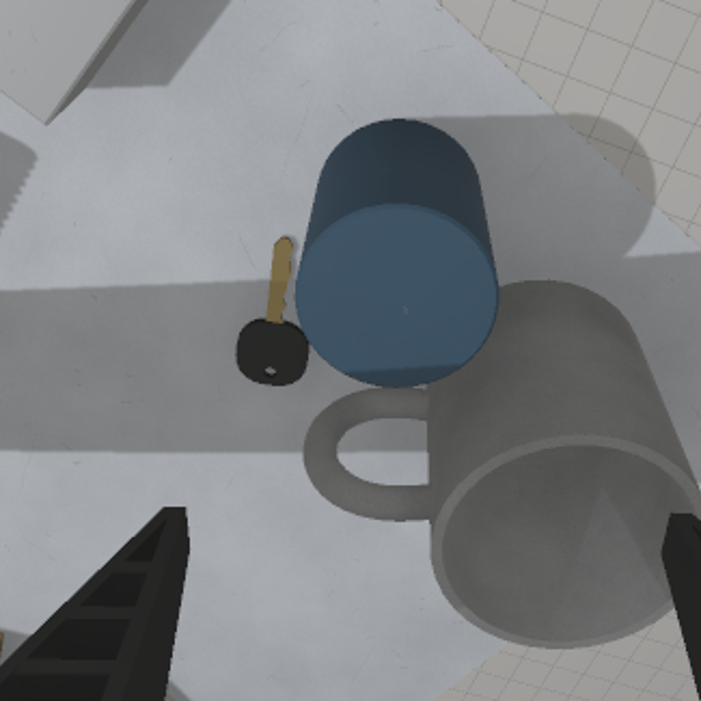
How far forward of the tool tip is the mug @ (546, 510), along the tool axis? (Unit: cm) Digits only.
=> 14.8
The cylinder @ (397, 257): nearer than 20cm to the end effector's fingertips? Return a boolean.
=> true
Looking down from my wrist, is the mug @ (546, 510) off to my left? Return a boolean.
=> false
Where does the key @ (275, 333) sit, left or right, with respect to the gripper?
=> left
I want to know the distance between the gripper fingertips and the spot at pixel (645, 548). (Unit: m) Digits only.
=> 0.170
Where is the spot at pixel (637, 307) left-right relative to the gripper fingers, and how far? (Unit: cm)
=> right by 7.8
